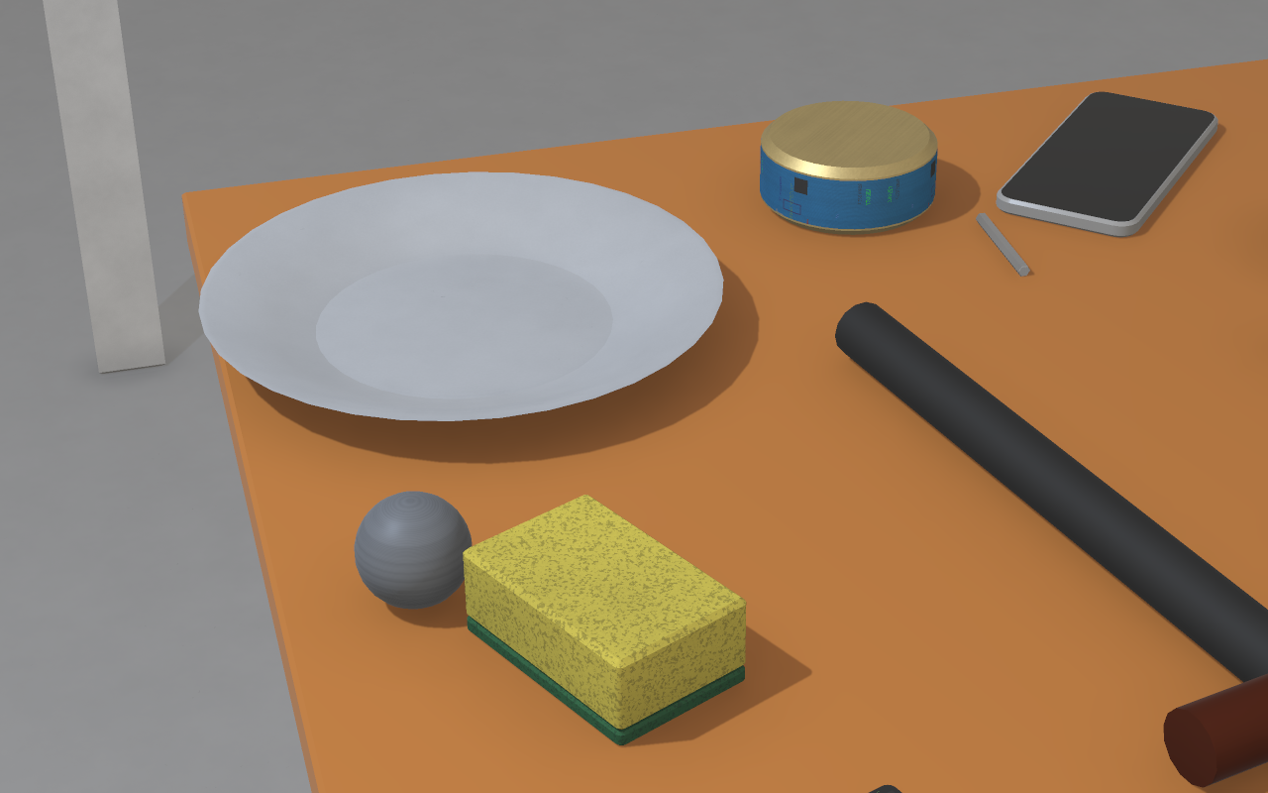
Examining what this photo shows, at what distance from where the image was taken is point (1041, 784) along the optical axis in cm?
76.2

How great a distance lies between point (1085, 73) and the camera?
308.7cm

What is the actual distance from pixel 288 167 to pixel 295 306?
1.874 metres

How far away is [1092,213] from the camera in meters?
1.100

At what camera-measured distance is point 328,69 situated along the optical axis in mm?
3130

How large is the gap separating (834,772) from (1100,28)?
8.534 feet

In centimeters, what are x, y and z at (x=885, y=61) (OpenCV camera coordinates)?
(33.8, -45.0, 313.0)

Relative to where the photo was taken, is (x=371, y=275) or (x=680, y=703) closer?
(x=680, y=703)

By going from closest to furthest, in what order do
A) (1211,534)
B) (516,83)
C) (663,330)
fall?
(1211,534) → (663,330) → (516,83)

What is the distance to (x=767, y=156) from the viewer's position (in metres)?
1.108

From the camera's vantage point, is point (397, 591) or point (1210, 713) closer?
point (1210, 713)

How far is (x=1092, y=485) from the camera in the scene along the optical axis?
86.8cm

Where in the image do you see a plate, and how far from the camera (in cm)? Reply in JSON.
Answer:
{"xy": [461, 296], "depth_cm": 104.5}

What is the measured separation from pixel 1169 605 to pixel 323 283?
42.2cm

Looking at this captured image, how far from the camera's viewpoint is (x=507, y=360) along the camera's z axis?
39.21 inches

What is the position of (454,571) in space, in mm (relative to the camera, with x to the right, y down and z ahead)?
(-64, 63, 831)

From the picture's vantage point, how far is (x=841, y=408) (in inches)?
38.04

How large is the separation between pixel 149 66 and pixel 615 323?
2.260 m
